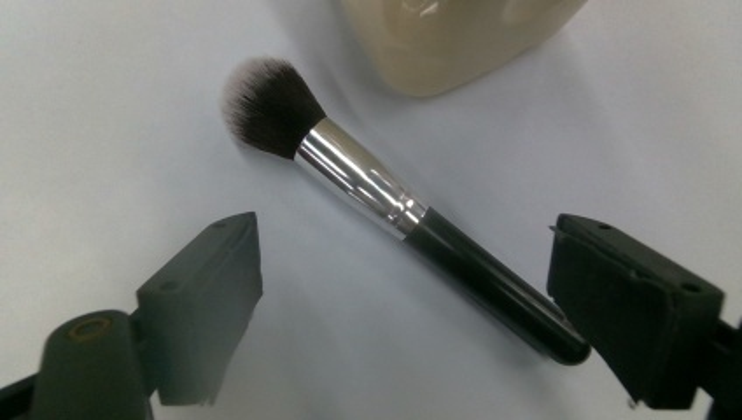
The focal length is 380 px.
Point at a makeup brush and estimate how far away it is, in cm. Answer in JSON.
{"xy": [277, 119], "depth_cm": 13.1}
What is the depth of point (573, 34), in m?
0.155
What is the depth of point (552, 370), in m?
0.146
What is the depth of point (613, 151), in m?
0.152
